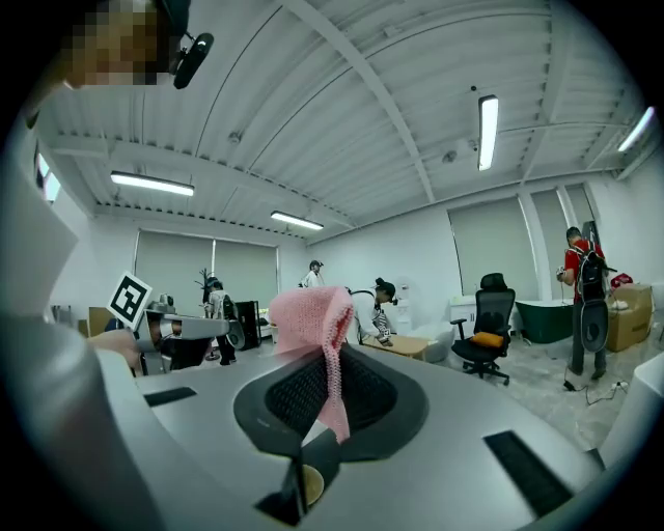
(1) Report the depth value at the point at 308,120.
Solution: Around 122.9 centimeters.
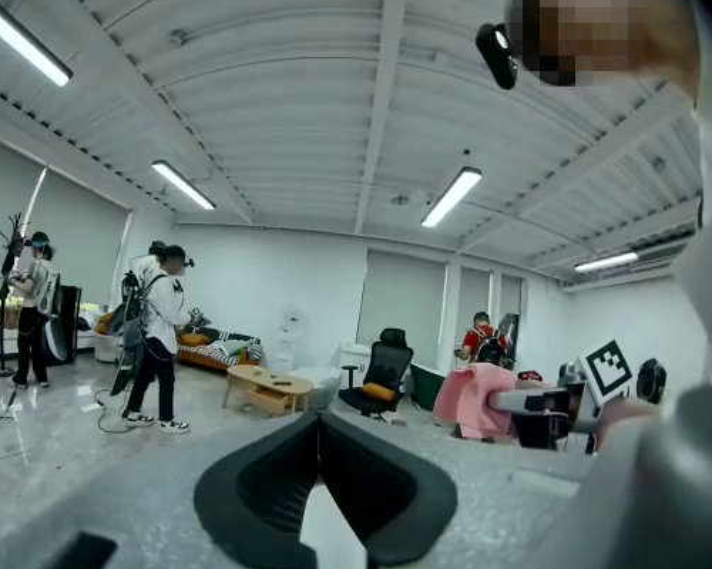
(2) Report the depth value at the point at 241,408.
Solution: Around 192.1 centimeters.
